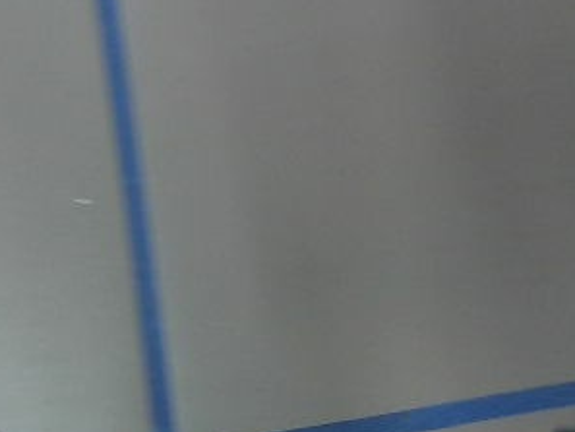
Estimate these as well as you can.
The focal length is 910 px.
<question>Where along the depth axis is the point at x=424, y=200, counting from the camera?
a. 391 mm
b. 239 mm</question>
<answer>a.</answer>
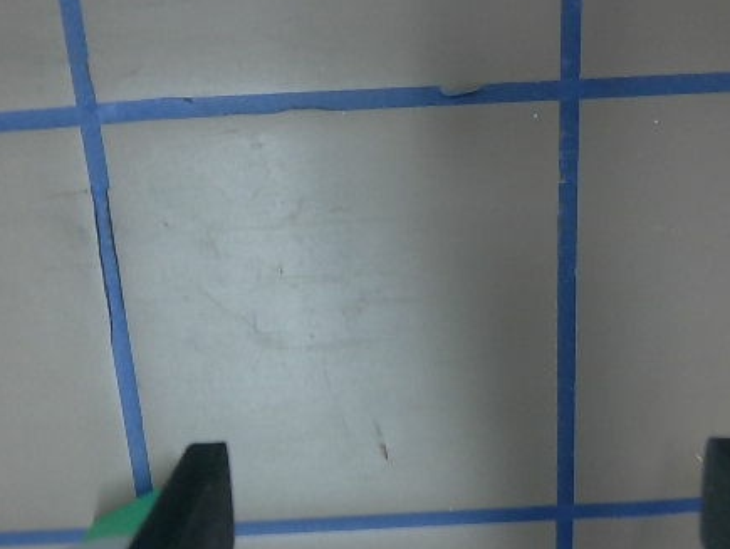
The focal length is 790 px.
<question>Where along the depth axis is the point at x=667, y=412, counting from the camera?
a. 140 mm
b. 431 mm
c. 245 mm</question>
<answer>b.</answer>
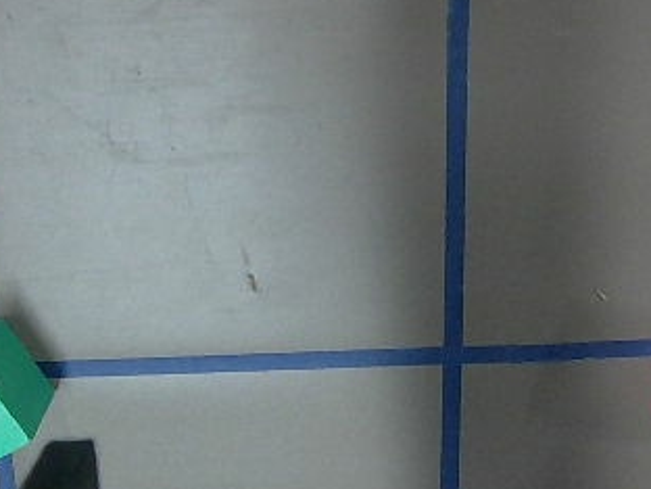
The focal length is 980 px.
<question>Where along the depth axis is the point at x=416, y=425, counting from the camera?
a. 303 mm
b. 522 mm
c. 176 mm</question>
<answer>b.</answer>
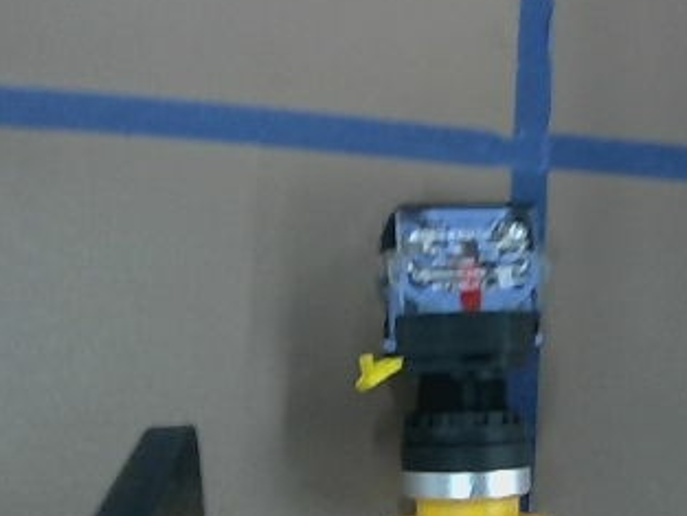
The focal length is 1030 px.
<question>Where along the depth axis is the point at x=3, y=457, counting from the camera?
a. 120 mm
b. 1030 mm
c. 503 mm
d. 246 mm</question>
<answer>d.</answer>
